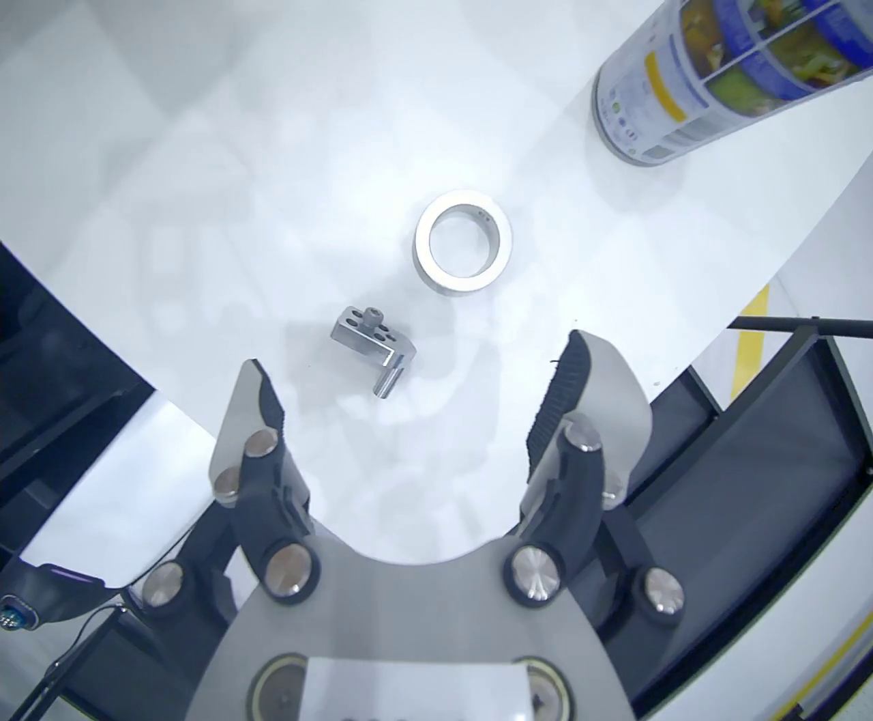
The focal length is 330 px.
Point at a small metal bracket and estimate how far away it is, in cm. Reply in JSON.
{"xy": [371, 335], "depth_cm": 15.6}
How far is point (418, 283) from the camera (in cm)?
17.6
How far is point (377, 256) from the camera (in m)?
0.17
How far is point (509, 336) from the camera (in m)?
0.18
